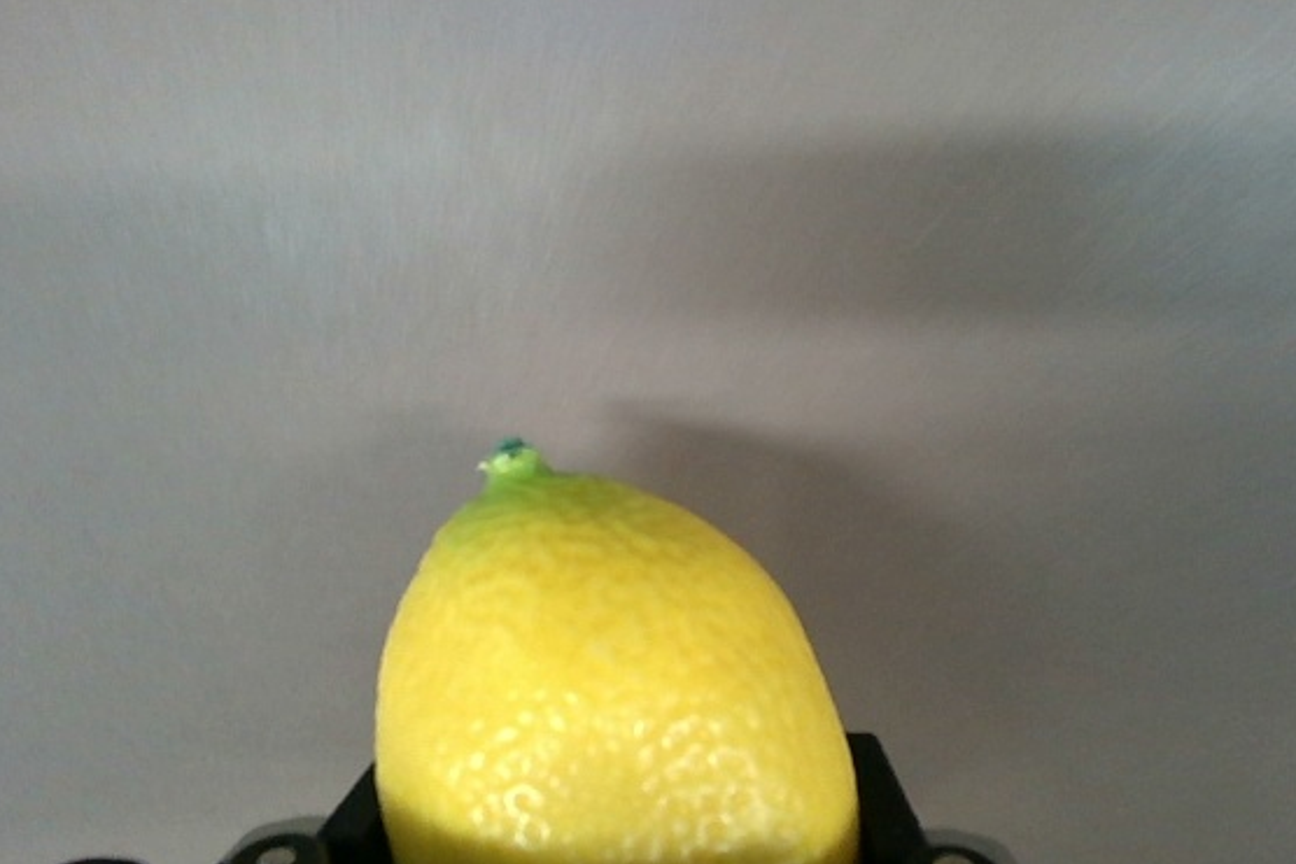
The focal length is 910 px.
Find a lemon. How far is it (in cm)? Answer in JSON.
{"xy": [614, 778], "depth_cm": 10.1}
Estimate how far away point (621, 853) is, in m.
0.100
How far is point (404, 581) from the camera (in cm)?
17.8
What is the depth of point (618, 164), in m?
0.154
